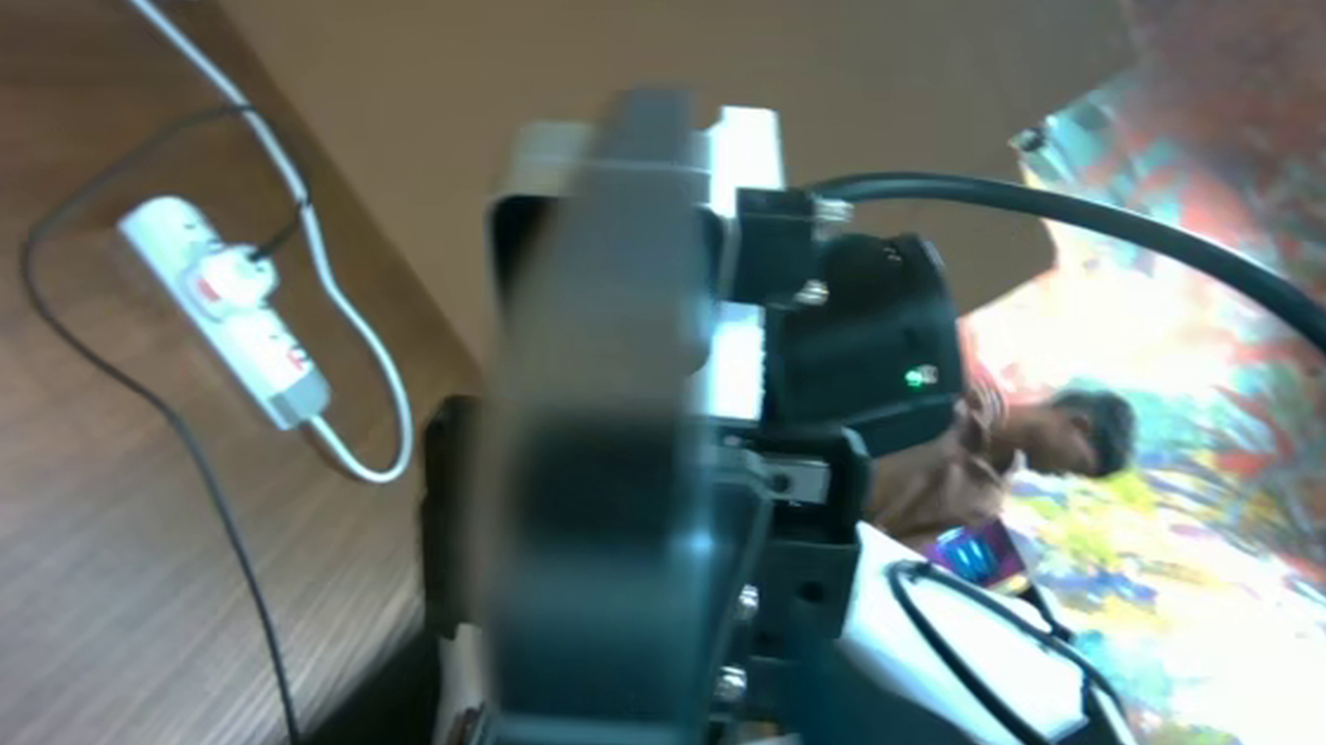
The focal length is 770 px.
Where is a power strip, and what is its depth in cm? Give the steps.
Location: (221, 282)
Edge pixels: (157, 200), (325, 408)
Size in the image = √((325 − 157)² + (408 − 200)²) = 267 px
Real size ≈ 20.3 cm
Depth = focal length × real size / size in the image = 770 × 20.3 / 267 = 58.5 cm
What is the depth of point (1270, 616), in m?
2.453
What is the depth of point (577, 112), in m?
0.815
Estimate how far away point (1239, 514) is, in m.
2.348
